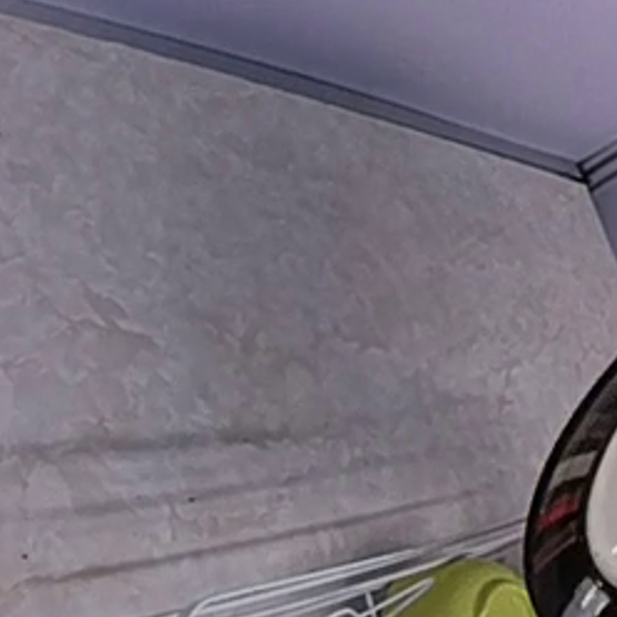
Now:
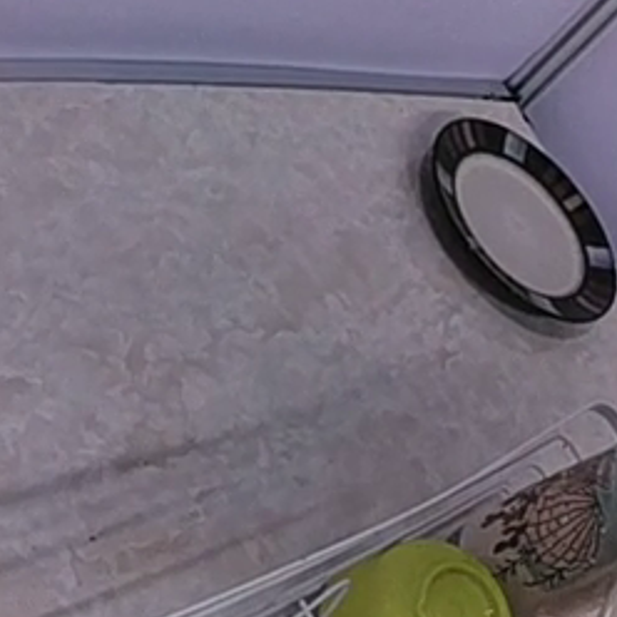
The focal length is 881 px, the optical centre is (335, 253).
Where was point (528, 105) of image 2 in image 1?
[596, 190]
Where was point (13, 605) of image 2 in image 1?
[113, 547]
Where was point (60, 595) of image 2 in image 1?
[155, 547]
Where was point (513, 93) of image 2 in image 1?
[584, 176]
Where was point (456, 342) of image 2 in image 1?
[513, 392]
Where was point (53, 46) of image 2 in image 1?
[206, 34]
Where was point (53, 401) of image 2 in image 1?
[174, 365]
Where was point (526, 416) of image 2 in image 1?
hidden
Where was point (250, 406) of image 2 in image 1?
[340, 409]
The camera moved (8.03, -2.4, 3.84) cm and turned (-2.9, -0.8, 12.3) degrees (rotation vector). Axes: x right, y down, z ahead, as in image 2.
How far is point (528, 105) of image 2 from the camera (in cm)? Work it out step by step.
Match in image 1: (596, 190)
Lens distortion: too large to triangulate
Depth by eye ≈ 102.9 cm
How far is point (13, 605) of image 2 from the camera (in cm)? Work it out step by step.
Match in image 1: (113, 547)
Lens distortion: too large to triangulate
Depth by eye ≈ 37.5 cm
